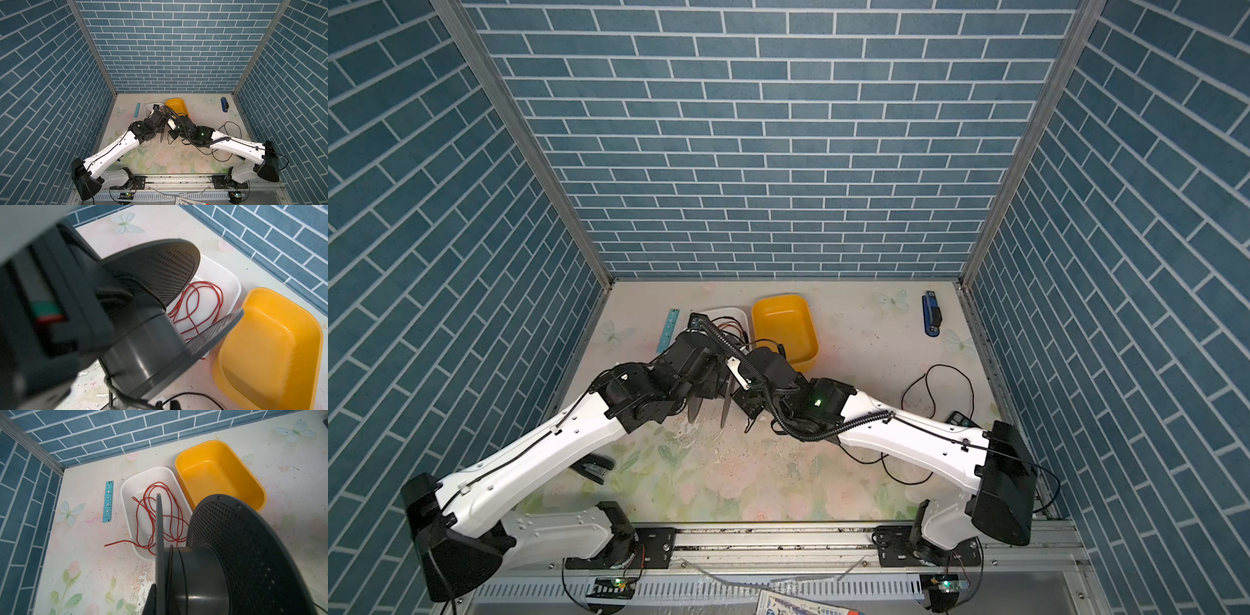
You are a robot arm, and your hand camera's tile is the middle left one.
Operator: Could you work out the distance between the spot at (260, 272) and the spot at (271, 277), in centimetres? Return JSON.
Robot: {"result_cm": 3.3}
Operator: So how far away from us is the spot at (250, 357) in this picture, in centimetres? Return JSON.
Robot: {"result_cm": 37.4}
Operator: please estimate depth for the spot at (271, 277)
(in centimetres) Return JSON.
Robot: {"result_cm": 51.0}
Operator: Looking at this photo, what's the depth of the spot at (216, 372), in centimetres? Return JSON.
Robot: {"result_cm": 30.3}
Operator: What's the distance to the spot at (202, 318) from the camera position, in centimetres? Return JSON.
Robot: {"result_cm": 40.7}
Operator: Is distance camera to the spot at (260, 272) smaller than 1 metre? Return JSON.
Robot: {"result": true}
